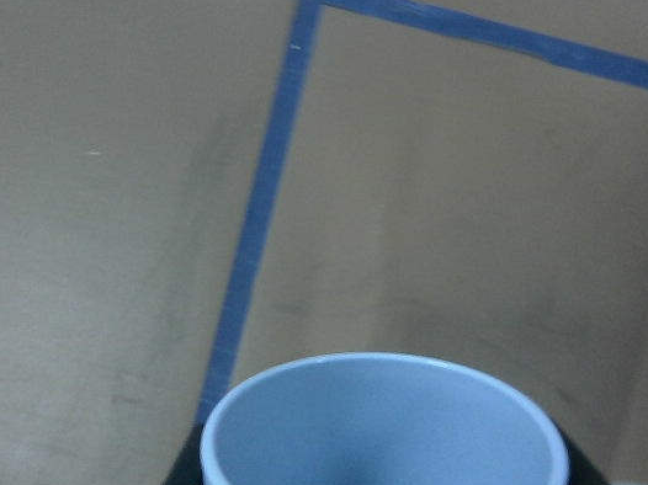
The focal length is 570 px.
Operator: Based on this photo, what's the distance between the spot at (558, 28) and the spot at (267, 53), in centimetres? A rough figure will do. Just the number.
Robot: 11
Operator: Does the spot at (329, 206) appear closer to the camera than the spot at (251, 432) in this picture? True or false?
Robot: false
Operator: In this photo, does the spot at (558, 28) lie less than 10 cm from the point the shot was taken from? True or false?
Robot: false
